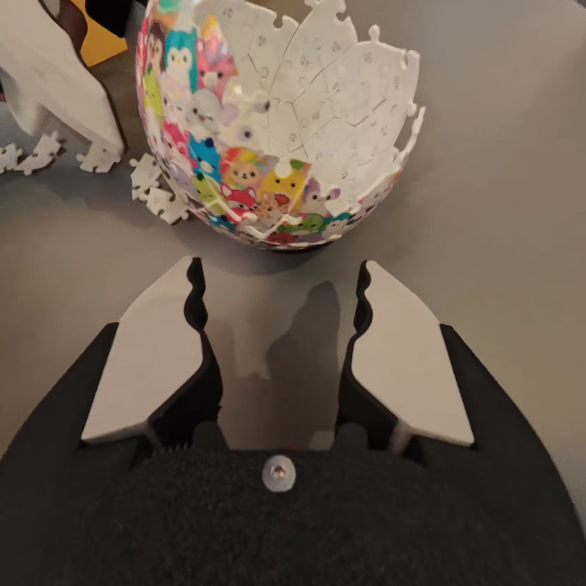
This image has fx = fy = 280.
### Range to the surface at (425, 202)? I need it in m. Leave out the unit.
0.193

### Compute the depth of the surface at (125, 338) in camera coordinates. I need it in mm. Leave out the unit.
79

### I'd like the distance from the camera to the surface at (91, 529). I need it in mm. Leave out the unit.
43

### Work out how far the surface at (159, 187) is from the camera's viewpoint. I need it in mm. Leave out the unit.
213

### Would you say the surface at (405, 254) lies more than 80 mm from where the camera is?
yep

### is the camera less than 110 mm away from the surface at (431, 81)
nope

